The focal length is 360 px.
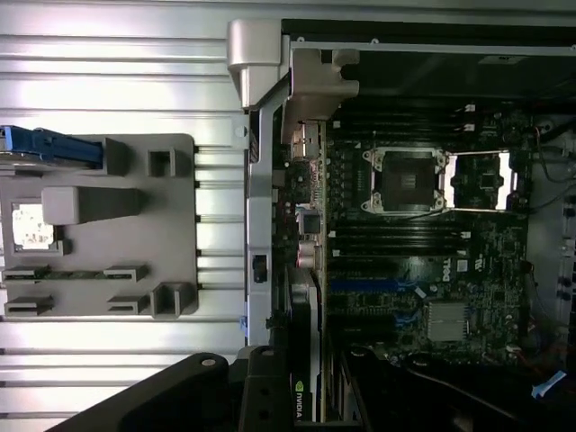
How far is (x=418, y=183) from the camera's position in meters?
0.39

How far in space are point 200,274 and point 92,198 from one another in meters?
0.16

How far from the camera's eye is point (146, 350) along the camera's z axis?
1.399ft

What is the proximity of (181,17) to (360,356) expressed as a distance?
0.42m

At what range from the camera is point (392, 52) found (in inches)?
9.53

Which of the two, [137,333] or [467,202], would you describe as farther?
[137,333]

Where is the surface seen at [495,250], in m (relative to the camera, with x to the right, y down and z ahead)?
(0.239, 0.035, 0.403)

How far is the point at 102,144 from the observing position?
1.186 ft

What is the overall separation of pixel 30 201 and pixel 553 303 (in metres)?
0.61

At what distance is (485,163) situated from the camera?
1.294ft

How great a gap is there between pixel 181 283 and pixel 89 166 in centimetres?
15.7

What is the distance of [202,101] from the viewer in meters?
0.40

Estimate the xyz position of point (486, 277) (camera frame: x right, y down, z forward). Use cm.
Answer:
(23.0, 6.6, 40.5)

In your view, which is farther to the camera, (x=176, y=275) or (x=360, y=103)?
(x=176, y=275)

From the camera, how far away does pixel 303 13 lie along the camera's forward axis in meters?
0.39

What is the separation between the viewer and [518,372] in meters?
0.41

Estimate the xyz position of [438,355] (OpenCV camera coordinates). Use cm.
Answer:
(17.8, 15.8, 41.4)

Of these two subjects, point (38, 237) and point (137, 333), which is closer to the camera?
point (38, 237)

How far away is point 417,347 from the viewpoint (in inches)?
16.22

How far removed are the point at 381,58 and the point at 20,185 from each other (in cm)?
40.9

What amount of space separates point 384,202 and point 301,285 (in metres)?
0.27
